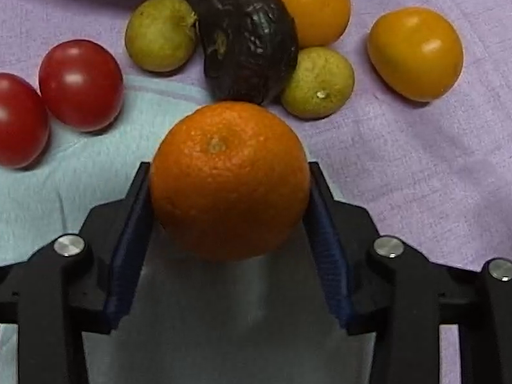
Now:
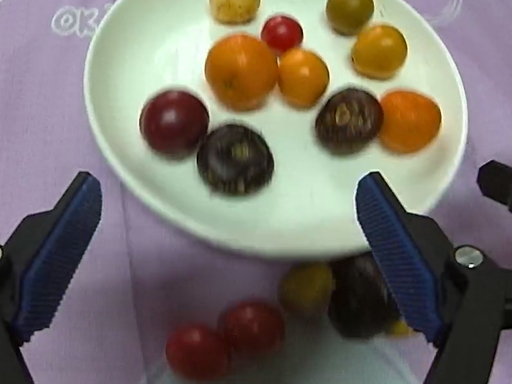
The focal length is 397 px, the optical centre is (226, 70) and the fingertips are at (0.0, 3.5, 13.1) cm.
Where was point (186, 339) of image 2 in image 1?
out of view
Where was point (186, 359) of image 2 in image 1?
out of view
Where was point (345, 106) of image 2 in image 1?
out of view
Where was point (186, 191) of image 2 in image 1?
out of view
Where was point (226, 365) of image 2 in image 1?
[45, 140]
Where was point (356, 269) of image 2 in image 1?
out of view
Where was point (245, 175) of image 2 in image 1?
out of view
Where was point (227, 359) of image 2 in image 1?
[46, 130]
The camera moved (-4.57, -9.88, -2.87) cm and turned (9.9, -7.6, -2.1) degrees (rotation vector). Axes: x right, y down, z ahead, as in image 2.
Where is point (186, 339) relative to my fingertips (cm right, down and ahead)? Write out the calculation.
In image 1: out of view, so can't triangulate
Estimated depth ≈ 14.6 cm
Right of the camera ≈ -1.8 cm
Down from the camera ≈ 12.0 cm
Offset = (right, down, depth) - fingertips = (-1.8, 12.0, 14.6) - (0.0, 3.5, 13.1) = (-1.8, 8.5, 1.5) cm
Between the fingers? no
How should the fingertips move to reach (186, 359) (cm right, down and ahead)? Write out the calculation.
In image 1: out of view, so can't triangulate
Estimated depth ≈ 14.1 cm
Right of the camera ≈ -1.8 cm
Down from the camera ≈ 12.8 cm
Offset = (right, down, depth) - fingertips = (-1.8, 12.8, 14.1) - (0.0, 3.5, 13.1) = (-1.8, 9.3, 1.0) cm
Between the fingers? no
